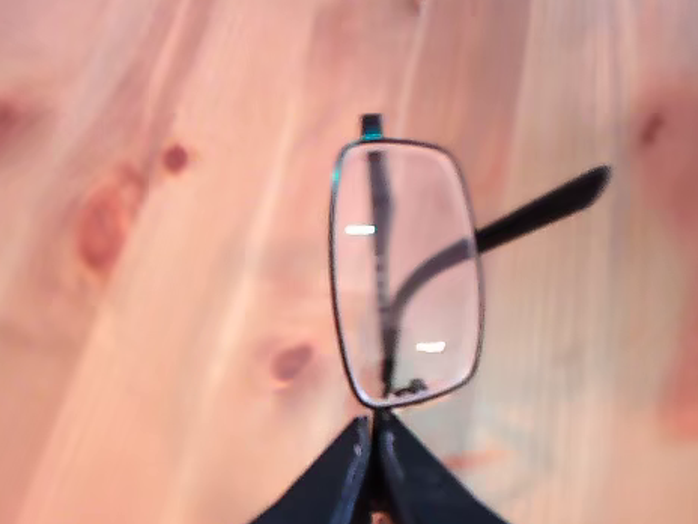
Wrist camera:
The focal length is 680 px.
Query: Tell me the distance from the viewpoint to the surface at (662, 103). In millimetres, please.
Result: approx. 279 mm
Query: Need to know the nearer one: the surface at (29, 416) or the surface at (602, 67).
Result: the surface at (29, 416)
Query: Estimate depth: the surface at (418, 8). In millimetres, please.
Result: approx. 311 mm
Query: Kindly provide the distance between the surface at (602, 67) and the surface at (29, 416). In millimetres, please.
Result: approx. 261 mm
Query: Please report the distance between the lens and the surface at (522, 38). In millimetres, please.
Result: approx. 299 mm
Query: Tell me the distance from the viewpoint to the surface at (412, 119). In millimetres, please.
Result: approx. 284 mm
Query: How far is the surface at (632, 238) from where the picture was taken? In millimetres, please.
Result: approx. 254 mm
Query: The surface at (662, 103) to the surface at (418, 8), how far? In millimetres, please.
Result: approx. 112 mm
